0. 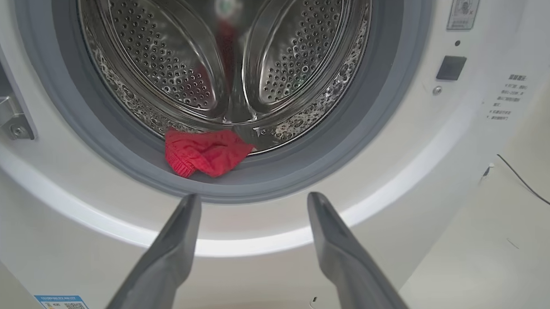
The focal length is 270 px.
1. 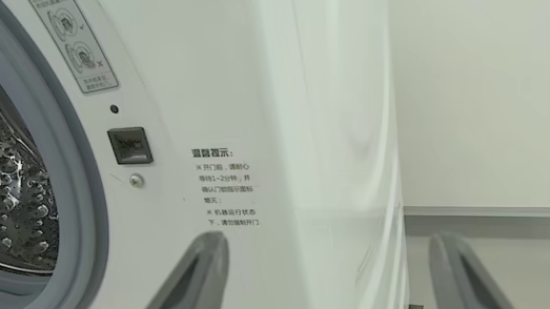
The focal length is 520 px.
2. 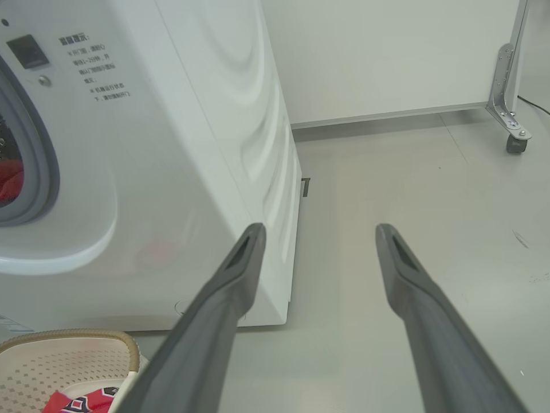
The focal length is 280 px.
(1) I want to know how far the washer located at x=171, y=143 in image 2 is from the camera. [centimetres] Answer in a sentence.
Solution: Looking through the camera, the washer located at x=171, y=143 in image 2 is about 25 centimetres away.
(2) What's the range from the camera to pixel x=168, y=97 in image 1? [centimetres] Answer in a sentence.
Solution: Measured from the camera, pixel x=168, y=97 in image 1 is 25 centimetres away.
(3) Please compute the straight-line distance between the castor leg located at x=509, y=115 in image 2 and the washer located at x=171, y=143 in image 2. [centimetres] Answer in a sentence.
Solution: From the castor leg located at x=509, y=115 in image 2 to the washer located at x=171, y=143 in image 2 it is 89 centimetres.
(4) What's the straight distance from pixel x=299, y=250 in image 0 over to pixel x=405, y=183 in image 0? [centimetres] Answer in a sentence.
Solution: Measured point to point, pixel x=299, y=250 in image 0 and pixel x=405, y=183 in image 0 are 16 centimetres apart.
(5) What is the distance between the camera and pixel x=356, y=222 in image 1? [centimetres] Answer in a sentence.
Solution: The distance between the lens and pixel x=356, y=222 in image 1 is 41 centimetres.
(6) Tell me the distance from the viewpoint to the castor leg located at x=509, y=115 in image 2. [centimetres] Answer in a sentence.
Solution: Looking through the camera, the castor leg located at x=509, y=115 in image 2 is about 71 centimetres away.
